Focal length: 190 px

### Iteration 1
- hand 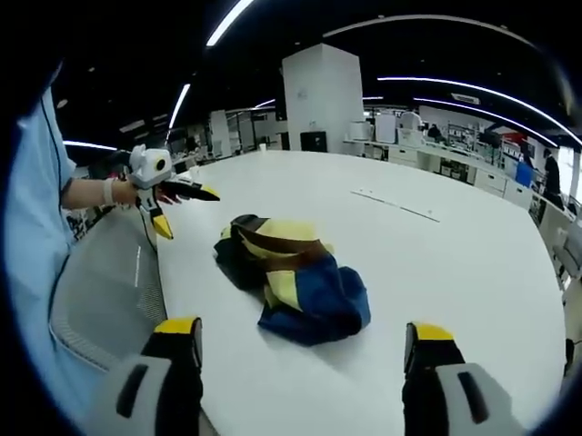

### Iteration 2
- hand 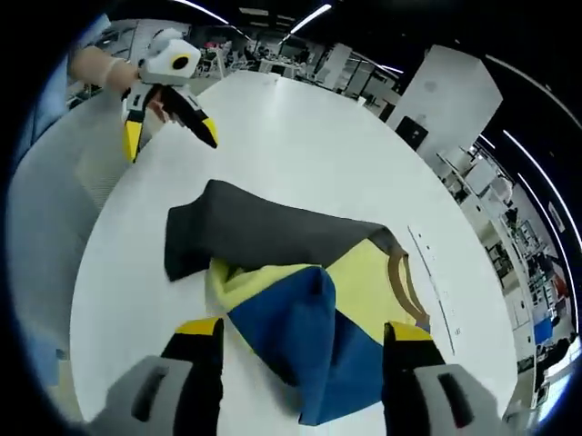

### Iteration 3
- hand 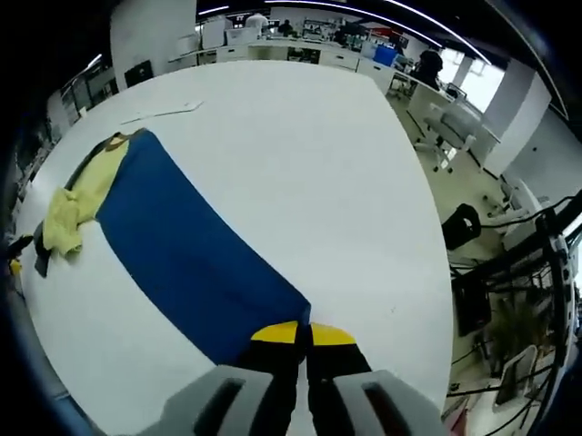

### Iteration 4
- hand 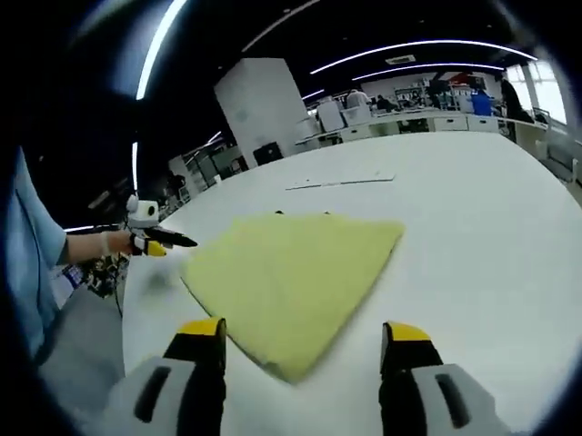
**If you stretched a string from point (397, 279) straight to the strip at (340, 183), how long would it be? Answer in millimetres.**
around 301 mm

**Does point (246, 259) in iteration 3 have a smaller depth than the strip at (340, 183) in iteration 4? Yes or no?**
yes

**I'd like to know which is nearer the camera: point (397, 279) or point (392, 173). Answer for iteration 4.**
point (397, 279)

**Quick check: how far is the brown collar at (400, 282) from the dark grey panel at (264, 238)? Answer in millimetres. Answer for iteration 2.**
around 208 mm

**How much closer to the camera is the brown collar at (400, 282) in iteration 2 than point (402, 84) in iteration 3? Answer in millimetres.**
2598 mm

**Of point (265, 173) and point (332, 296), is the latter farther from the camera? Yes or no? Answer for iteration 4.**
no

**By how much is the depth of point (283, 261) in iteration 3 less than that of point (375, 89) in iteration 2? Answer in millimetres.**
4046 mm

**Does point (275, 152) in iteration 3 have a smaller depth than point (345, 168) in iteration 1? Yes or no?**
yes

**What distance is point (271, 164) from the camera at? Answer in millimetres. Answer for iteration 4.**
around 1207 mm

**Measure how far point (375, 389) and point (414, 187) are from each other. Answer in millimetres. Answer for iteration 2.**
around 579 mm

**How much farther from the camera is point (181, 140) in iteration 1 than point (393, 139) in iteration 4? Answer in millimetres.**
4008 mm

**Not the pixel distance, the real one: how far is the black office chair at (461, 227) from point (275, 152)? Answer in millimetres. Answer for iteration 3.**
around 1377 mm

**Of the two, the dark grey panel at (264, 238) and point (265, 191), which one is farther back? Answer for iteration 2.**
point (265, 191)

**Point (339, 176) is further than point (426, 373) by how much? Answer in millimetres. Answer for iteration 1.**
around 699 mm

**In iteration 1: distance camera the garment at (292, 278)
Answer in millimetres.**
around 206 mm

